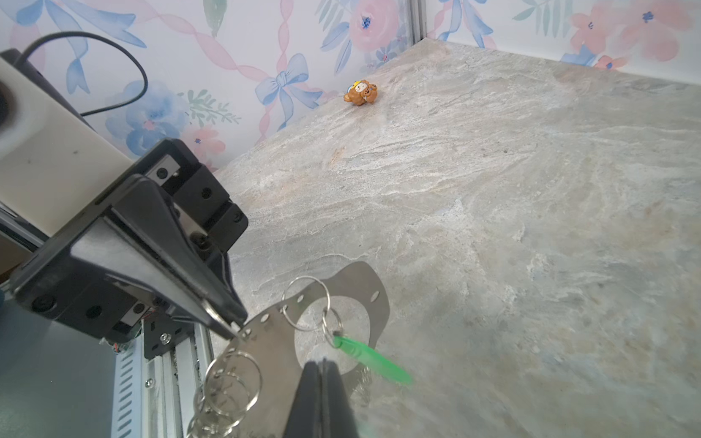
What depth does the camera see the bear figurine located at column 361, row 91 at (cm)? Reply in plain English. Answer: Measured from the camera, the bear figurine located at column 361, row 91 is 60.8 cm away.
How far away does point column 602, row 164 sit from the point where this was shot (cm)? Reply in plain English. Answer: Point column 602, row 164 sits 39.0 cm from the camera.
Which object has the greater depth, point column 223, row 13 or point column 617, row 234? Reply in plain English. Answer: Of the two, point column 223, row 13 and point column 617, row 234, the farther is point column 223, row 13.
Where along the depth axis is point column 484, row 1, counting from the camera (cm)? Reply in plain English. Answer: The depth of point column 484, row 1 is 62.1 cm.
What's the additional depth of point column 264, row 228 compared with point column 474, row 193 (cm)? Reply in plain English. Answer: The depth offset of point column 264, row 228 relative to point column 474, row 193 is 6.6 cm.
